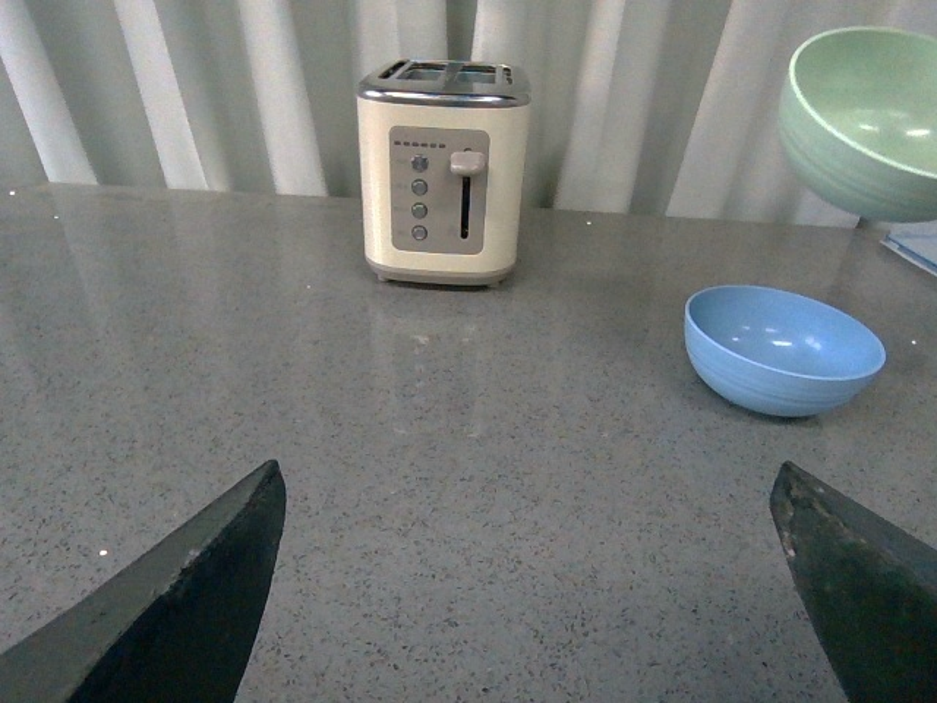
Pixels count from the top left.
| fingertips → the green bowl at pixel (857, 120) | 41.7 centimetres |
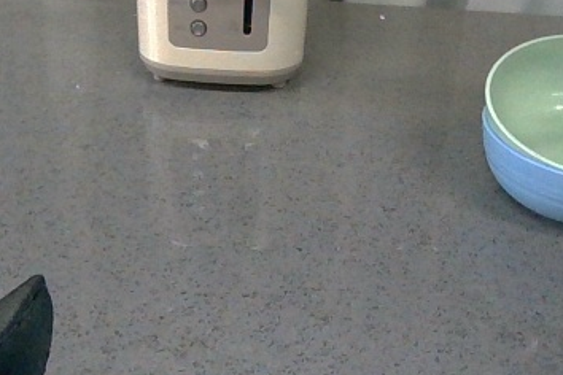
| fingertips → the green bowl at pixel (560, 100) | 43.8 centimetres |
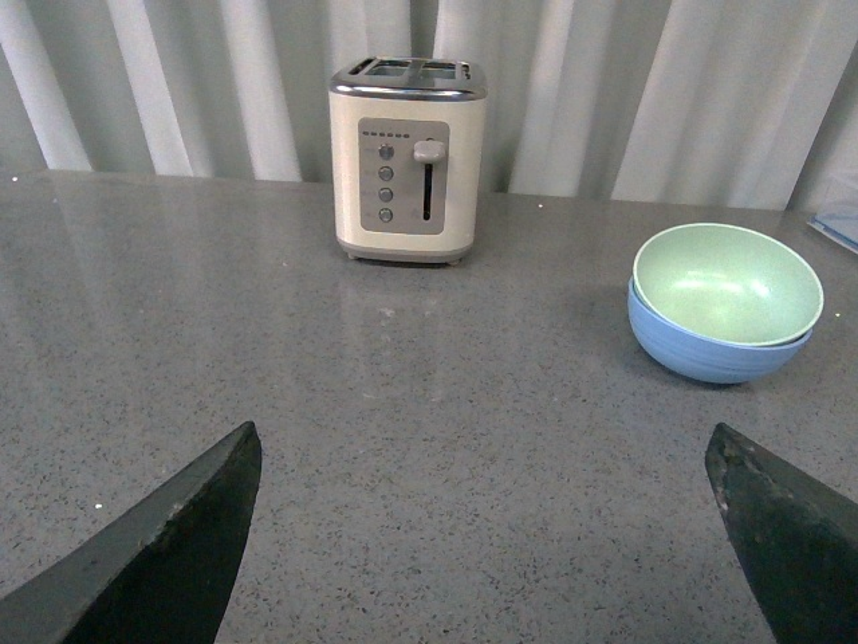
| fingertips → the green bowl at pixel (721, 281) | 44.4 centimetres |
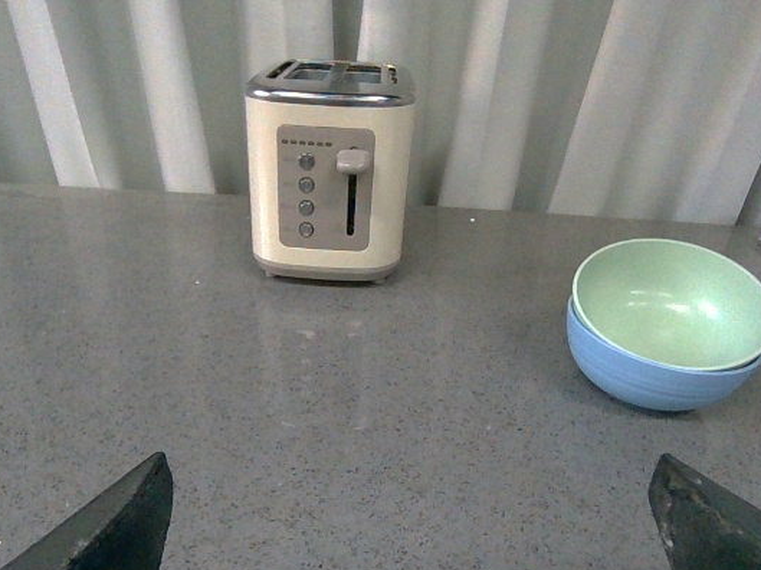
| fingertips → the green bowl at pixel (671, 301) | 44.5 centimetres |
